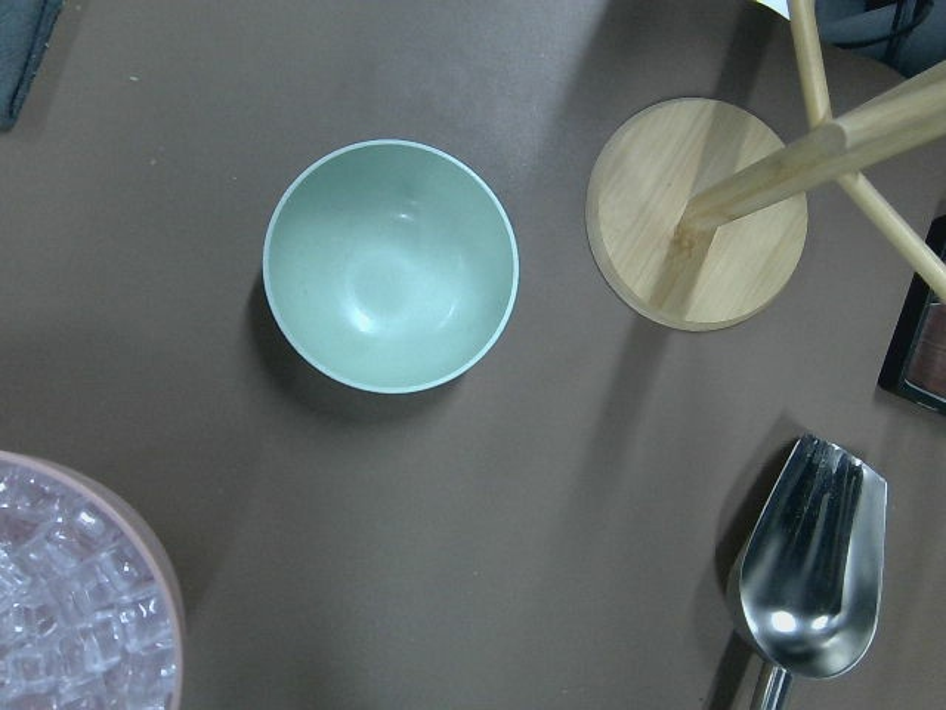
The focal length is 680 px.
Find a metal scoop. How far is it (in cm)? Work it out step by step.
Pixel: (803, 592)
Endpoints: (797, 674), (816, 438)
Apparent size = √((816 - 797)² + (674 - 438)²) = 237 px
Physical size ≈ 14.4 cm
Depth = focal length × physical size / apparent size = 680 × 14.4 / 237 = 41.3 cm
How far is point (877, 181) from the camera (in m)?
0.47
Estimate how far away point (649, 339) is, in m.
0.44
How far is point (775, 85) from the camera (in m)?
0.46
